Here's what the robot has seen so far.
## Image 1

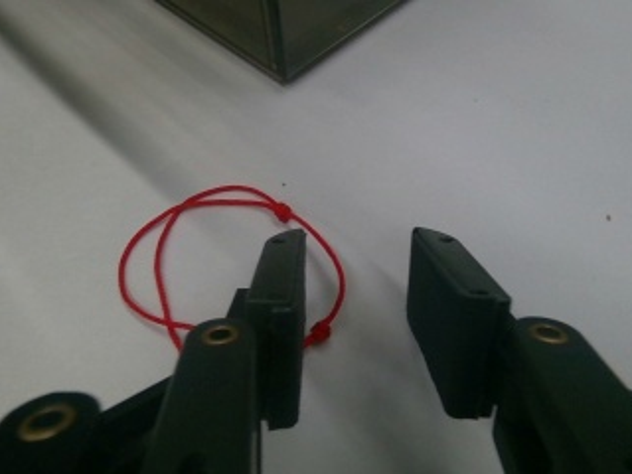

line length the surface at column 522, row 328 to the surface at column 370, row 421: 47 mm
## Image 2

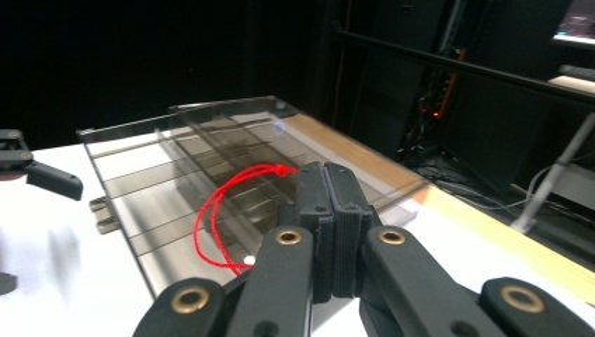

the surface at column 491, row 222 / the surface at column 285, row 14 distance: 1141 mm
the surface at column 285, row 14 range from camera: 1255 mm
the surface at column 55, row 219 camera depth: 302 mm
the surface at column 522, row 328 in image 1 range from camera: 66 mm
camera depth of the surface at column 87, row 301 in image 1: 116 mm
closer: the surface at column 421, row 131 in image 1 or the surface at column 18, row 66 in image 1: The surface at column 421, row 131 in image 1
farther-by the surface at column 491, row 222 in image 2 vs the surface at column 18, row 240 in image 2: 143 mm
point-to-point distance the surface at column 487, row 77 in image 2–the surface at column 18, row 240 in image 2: 1140 mm
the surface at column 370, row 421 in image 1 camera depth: 98 mm
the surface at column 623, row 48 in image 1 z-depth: 157 mm
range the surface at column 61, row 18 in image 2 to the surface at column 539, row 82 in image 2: 1354 mm
